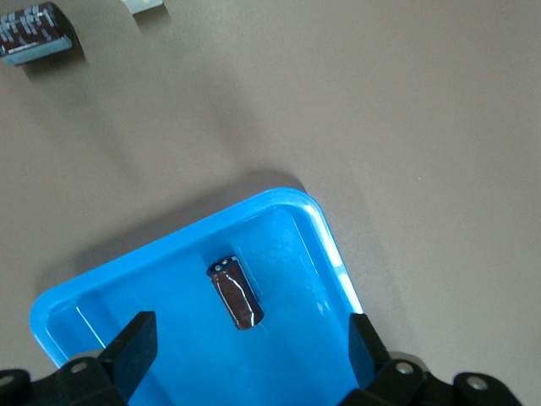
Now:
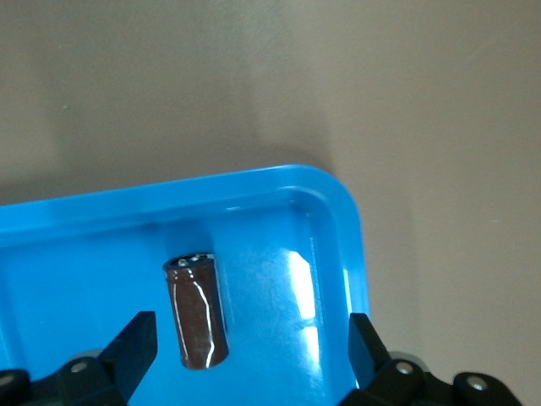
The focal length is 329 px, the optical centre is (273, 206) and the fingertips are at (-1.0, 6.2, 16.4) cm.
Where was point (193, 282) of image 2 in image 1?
[228, 278]
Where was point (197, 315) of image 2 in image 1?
[237, 297]
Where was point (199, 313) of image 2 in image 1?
[238, 295]
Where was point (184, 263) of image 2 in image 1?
[219, 268]
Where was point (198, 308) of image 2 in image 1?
[236, 293]
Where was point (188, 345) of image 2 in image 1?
[237, 316]
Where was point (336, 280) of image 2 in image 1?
[319, 250]
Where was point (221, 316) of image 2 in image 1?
[252, 293]
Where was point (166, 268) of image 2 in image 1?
[208, 274]
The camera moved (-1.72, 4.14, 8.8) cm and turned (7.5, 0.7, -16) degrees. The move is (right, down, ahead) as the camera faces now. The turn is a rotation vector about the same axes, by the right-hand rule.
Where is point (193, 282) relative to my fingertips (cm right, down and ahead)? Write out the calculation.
Match in image 1: (228, 278)
Lens distortion: small
Corrected for the turn = (228, 278) rotated by (-7.5, -0.7, 16) degrees = (197, 308)
Shift in y = 308 - 282 = 26 px
Pixels from centre = 308 - 206 = 102 px
Depth = (focal length * move down - pixels from centre * move ahead) / shift = (329 * 4.14 - 102 * 8.8) / 26 = (1362.06 - 897.6) / 26 = 464.46 / 26 = 17.9 cm
Right of the camera = (x - centre x) * depth / focal length = (193 - 273) * 17.9 / 329 = -4.4 cm
Down from the camera = (y - centre y) * depth / focal length = (282 - 206) * 17.9 / 329 = 4.1 cm
From the fingertips = (right, down, depth) - fingertips = (-4.4, 4.1, 17.9) - (-1.0, 6.2, 16.4) = (-3.4, -2.1, 1.5) cm
Between the fingers? no
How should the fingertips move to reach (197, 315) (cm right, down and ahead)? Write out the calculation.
Match in image 1: (237, 297)
Lens distortion: small
Corrected for the turn = (237, 297) rotated by (-7.5, -0.7, 16) degrees = (200, 330)
Shift in y = 330 - 315 = 15 px
Pixels from centre = 330 - 206 = 124 px
Depth = (focal length * move down - pixels from centre * move ahead) / shift = (329 * 4.14 - 124 * 8.8) / 15 = (1362.06 - 1091.2) / 15 = 270.86 / 15 = 18.1 cm
Right of the camera = (x - centre x) * depth / focal length = (197 - 273) * 18.1 / 329 = -4.2 cm
Down from the camera = (y - centre y) * depth / focal length = (315 - 206) * 18.1 / 329 = 6.0 cm
From the fingertips = (right, down, depth) - fingertips = (-4.2, 6.0, 18.1) - (-1.0, 6.2, 16.4) = (-3.2, -0.2, 1.7) cm
Between the fingers? no
